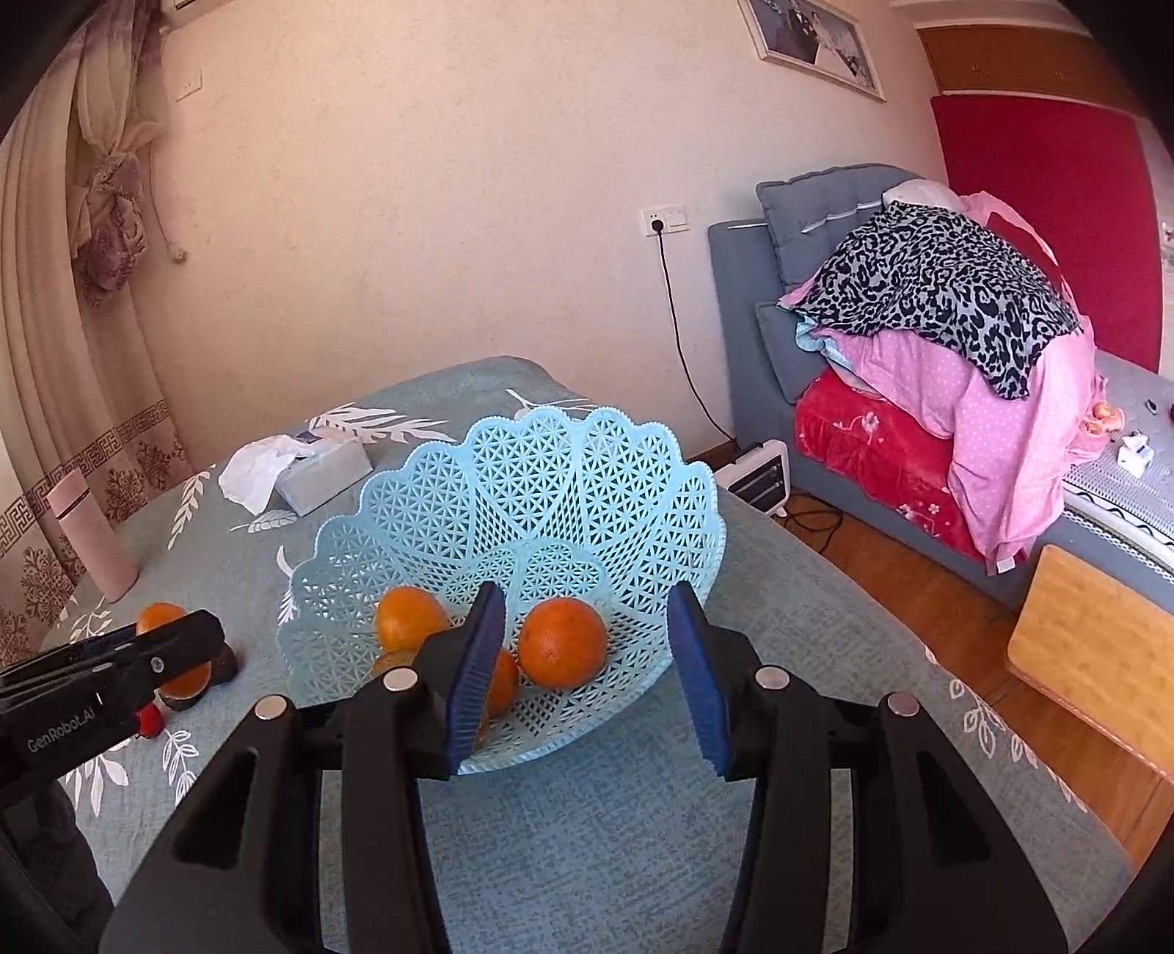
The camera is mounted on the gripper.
Out of the cloth at pixel 923,269 and the small heater, closest to the camera is the cloth.
Out of the orange at pixel 564,634 and the blue lattice basket, closest to the camera is the orange.
